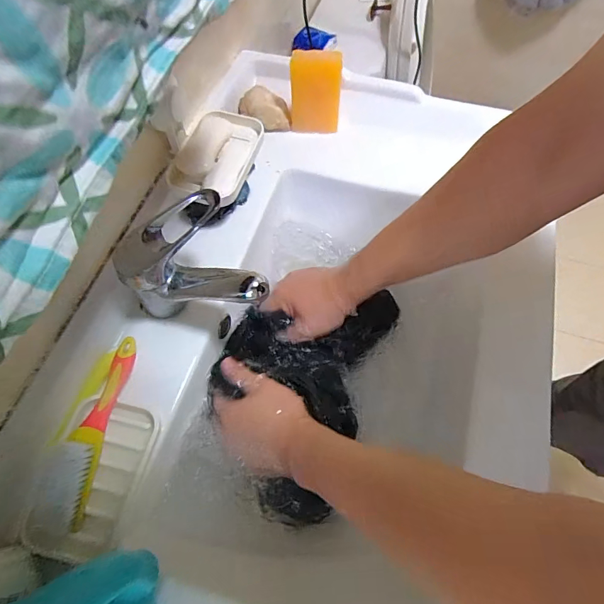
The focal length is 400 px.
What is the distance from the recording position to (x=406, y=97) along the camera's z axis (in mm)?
573

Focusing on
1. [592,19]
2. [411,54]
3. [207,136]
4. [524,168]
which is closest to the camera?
[524,168]

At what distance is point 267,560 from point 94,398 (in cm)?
22.5

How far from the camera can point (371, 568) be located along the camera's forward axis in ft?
1.218

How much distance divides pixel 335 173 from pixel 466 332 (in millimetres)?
299

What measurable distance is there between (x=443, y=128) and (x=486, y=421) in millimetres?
408

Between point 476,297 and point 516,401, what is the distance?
0.133m

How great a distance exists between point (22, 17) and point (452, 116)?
0.579 metres

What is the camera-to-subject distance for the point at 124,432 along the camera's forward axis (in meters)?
0.386

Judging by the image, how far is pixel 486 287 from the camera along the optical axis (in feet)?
1.636

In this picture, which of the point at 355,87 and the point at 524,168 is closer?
the point at 524,168

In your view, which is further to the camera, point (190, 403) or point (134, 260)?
point (190, 403)

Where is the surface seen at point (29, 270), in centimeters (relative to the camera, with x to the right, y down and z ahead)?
(-9.1, -1.0, 13.4)

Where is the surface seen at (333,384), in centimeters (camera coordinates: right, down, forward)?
(4.0, 10.6, 51.2)

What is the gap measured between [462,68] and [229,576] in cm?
141.1

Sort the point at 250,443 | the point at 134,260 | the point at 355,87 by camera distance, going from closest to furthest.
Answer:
the point at 134,260 → the point at 250,443 → the point at 355,87

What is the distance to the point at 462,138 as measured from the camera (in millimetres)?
585

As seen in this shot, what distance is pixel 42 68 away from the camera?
0.122 metres

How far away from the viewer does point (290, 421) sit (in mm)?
405

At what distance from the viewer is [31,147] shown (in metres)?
0.124

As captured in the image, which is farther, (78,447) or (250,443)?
(250,443)

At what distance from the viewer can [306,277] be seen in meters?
0.508

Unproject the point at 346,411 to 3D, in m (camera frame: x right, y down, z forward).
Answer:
(0.055, 0.135, 0.494)
